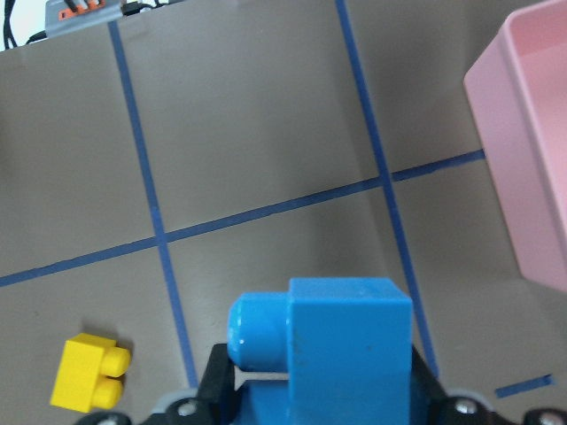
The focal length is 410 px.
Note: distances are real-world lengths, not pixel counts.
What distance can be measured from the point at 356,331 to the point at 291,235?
30.8cm

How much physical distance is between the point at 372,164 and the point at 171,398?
1.047 ft

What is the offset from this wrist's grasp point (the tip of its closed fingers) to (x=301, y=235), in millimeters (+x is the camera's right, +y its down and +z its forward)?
(4, -35, 268)

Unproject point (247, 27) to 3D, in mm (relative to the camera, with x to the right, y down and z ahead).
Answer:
(-41, -201, 440)

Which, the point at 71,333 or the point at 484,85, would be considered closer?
the point at 484,85

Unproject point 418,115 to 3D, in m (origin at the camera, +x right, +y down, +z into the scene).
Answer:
(0.140, -0.104, 0.433)

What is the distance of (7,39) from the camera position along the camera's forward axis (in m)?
0.455

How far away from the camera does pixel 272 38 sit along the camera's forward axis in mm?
439

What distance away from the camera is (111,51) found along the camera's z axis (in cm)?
44.0

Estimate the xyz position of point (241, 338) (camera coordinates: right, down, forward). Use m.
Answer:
(-0.014, 0.039, 0.130)

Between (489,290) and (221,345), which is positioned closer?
(221,345)

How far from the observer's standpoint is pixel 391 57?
436 mm

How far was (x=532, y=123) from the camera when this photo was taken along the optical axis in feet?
1.076

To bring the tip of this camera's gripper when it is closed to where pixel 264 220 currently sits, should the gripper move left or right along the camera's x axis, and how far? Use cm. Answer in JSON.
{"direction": "left", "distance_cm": 3.5}

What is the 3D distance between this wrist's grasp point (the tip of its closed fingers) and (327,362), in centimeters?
4.1

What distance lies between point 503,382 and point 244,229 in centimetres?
30.8

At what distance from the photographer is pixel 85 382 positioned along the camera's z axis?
1.280ft

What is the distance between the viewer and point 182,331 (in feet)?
1.391

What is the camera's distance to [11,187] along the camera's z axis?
1.421 feet

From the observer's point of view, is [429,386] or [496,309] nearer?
[429,386]

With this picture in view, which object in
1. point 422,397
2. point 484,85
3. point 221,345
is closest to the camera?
point 422,397

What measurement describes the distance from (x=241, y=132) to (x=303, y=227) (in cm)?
12.0

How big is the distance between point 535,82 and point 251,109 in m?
0.300

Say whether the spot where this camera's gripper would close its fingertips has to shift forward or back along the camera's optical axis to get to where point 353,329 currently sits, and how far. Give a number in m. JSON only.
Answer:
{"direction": "back", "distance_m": 0.039}

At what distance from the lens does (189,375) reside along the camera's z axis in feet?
1.384

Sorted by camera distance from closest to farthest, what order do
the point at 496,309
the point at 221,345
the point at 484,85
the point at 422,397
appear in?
the point at 422,397 → the point at 221,345 → the point at 484,85 → the point at 496,309

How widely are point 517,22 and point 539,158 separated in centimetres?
11.7
